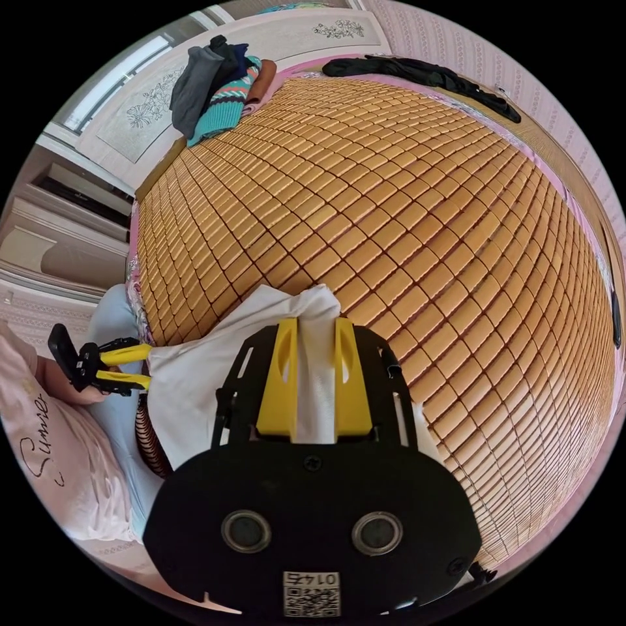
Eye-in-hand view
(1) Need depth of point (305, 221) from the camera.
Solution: 7.3 in
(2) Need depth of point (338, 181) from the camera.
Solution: 7.2 in
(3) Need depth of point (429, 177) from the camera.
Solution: 6.1 in
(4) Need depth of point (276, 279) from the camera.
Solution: 7.2 in
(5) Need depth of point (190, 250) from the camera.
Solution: 8.9 in
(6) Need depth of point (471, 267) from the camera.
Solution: 5.3 in
